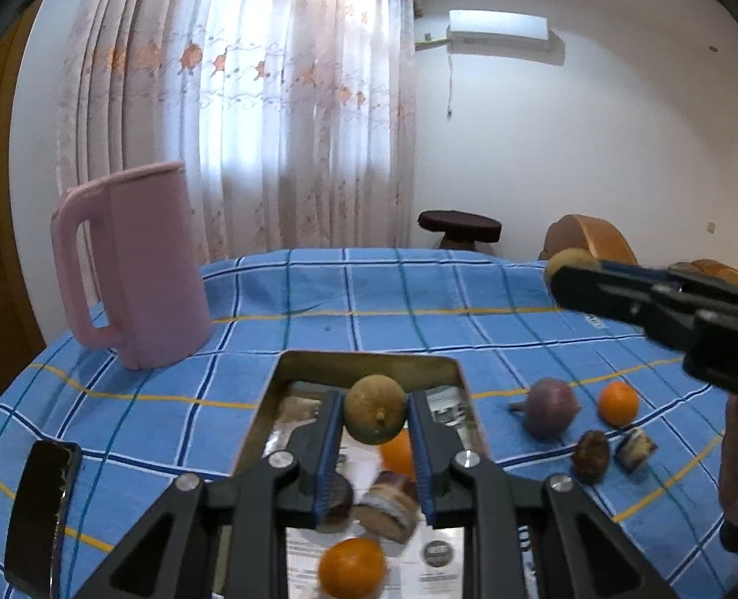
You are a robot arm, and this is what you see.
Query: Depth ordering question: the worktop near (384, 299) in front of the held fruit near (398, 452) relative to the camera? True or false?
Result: False
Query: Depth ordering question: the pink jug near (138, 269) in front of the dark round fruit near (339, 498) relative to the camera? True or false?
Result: False
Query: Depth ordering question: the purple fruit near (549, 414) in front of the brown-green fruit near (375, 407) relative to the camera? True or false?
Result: False
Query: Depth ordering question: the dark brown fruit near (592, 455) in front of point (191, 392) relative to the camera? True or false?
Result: True
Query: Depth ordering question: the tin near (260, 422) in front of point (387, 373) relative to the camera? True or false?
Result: True
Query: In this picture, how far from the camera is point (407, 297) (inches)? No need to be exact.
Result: 16
